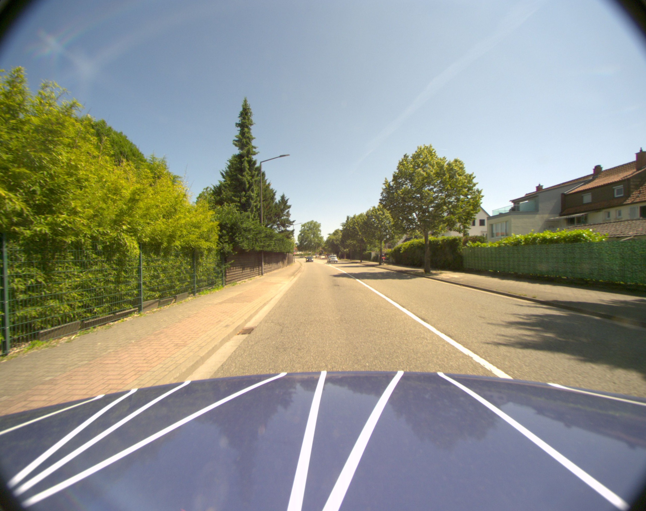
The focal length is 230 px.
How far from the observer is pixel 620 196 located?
2399 centimetres

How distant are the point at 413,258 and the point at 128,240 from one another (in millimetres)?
22901

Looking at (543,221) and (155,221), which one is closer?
(155,221)

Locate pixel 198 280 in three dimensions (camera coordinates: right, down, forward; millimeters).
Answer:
(-4983, 874, 8963)

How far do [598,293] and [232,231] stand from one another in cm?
1478

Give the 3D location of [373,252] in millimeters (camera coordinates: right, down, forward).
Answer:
(9922, -1175, 45861)

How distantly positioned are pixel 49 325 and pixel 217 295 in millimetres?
5254

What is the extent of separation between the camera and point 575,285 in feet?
29.6

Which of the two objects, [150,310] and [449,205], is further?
[449,205]

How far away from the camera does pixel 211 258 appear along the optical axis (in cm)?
1000

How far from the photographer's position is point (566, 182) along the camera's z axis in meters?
32.7

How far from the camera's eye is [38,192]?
409 cm

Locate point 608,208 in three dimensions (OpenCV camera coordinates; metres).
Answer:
(30.44, -5.25, 24.29)

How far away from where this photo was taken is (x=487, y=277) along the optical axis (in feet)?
44.0

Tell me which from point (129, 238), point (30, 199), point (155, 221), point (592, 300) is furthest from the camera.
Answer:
point (592, 300)

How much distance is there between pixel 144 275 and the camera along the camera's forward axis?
20.6 feet

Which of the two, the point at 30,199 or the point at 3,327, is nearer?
the point at 3,327

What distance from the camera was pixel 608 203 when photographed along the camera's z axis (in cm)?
2471

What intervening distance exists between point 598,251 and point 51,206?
1544 cm

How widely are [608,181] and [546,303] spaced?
3385 centimetres

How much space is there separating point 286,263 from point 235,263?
1734 centimetres

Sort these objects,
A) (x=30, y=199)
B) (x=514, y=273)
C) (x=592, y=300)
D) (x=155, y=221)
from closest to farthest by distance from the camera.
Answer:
(x=30, y=199) < (x=155, y=221) < (x=592, y=300) < (x=514, y=273)

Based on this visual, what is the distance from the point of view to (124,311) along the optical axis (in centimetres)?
583
